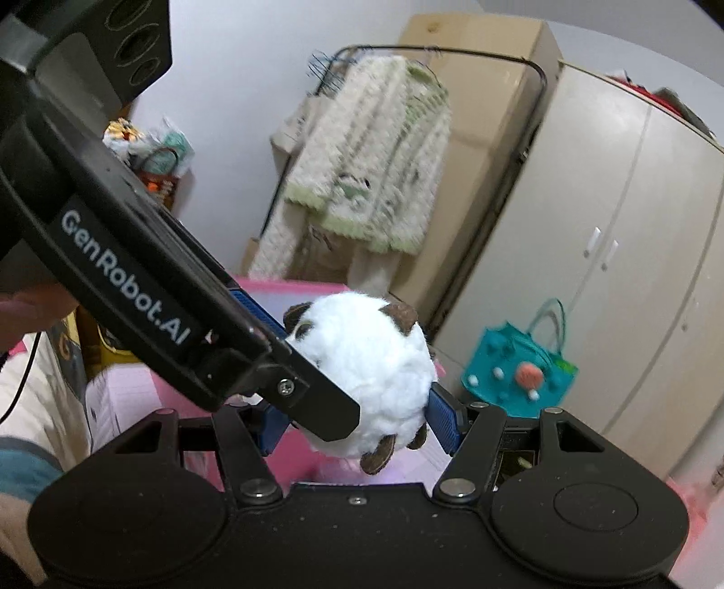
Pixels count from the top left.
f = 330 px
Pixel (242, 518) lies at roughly 4.9cm from the camera.
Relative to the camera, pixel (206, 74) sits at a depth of 97.7cm.
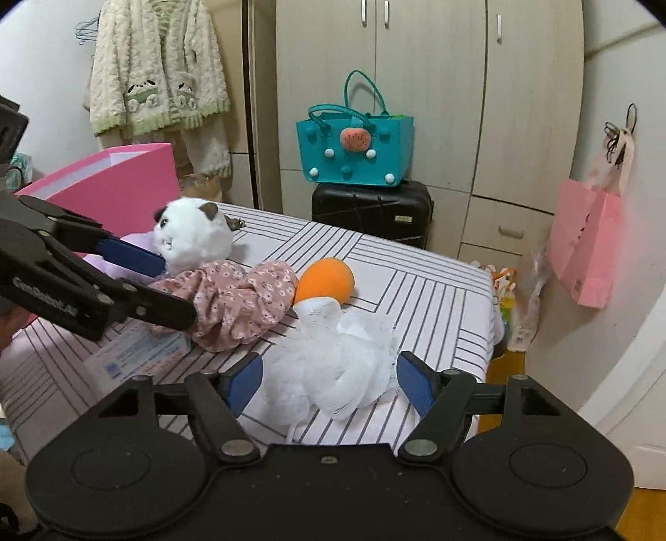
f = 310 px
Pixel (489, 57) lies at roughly 64.5cm from the camera.
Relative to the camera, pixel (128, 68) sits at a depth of 66.9cm.
